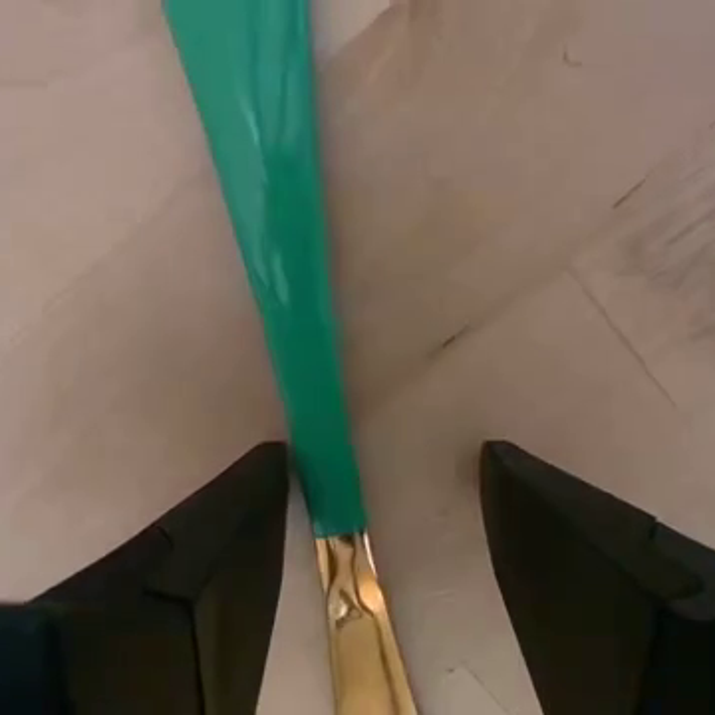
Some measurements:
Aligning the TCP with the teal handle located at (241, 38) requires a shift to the left.
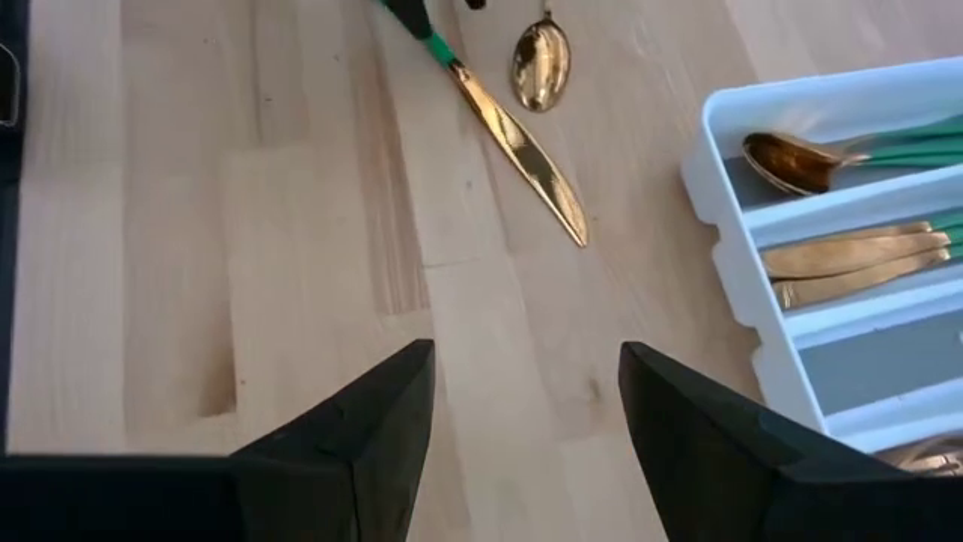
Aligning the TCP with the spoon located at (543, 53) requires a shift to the right.
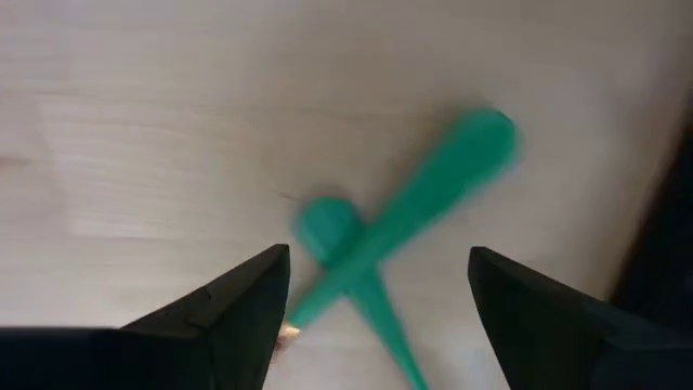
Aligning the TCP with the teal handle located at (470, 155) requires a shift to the right.
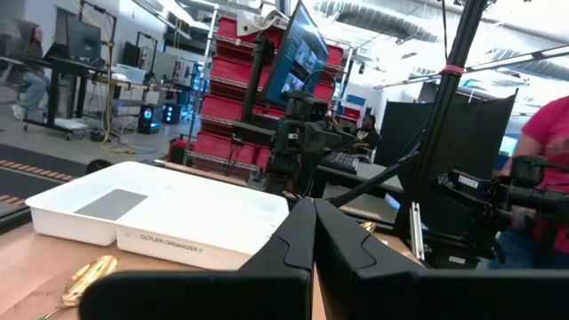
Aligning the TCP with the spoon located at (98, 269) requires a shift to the left.
